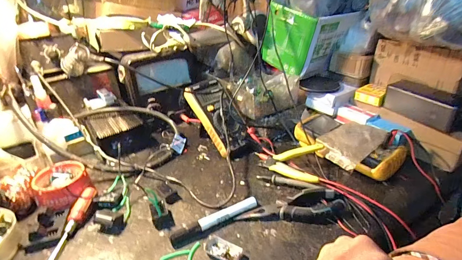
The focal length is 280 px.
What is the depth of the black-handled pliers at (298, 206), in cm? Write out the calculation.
Edges: (241, 214), (347, 213)
Real span across the line of sight ≈ 16.3 cm
Span in the image = sqrt((347 - 241)^2 + (214 - 213)^2) = 106 px
Distance from the camera = focal length * real span / span in the image = 280 * 16.3 / 106 = 43.1 cm
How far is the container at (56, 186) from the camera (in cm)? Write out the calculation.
Edges: (34, 199), (88, 174)
Real span across the line of sight ≈ 10.1 cm
Span in the image = sqrt((88 - 34)^2 + (199 - 174)^2) = 60 px
Distance from the camera = focal length * real span / span in the image = 280 * 10.1 / 60 = 47.1 cm
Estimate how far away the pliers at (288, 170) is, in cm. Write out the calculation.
Edges: (255, 152), (319, 181)
Real span across the line of sight ≈ 12.8 cm
Span in the image = sqrt((319 - 255)^2 + (181 - 152)^2) = 70 px
Distance from the camera = focal length * real span / span in the image = 280 * 12.8 / 70 = 51.2 cm
